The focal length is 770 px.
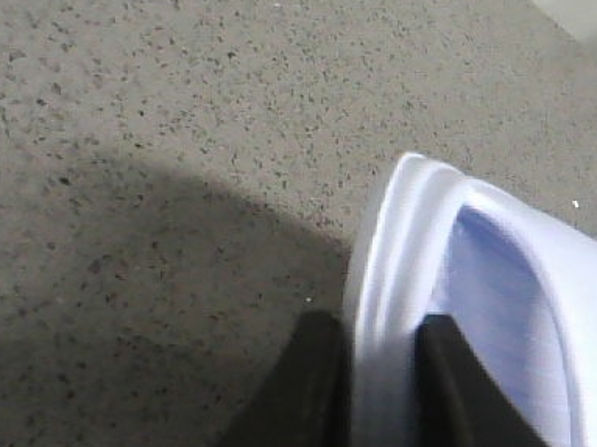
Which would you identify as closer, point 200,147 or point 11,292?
point 11,292

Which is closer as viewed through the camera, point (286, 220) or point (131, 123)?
point (131, 123)

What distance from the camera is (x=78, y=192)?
224 millimetres

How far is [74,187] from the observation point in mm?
224

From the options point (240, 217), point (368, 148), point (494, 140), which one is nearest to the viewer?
point (240, 217)

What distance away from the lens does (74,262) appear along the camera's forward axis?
21.7 centimetres

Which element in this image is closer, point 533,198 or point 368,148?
point 368,148

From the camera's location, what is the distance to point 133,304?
0.742 ft

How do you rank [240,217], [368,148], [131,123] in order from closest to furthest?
[131,123], [240,217], [368,148]

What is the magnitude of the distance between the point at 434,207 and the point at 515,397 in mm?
46

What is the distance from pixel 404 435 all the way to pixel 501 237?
56mm

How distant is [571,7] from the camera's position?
55.3cm

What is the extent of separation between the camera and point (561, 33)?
1.846 ft

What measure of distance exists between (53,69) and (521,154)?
0.961ft

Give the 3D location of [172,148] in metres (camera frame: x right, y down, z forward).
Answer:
(-0.041, -0.024, 0.253)

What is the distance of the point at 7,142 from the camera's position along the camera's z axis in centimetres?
21.4

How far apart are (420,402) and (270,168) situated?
189 millimetres

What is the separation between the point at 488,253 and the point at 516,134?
31.2cm

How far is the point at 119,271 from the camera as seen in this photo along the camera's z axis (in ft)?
0.74

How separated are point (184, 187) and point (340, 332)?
0.501ft

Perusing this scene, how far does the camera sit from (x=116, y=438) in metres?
0.21

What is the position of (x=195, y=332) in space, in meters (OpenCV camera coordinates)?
(-0.030, 0.032, 0.238)

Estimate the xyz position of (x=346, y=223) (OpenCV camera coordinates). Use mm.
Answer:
(19, 0, 305)
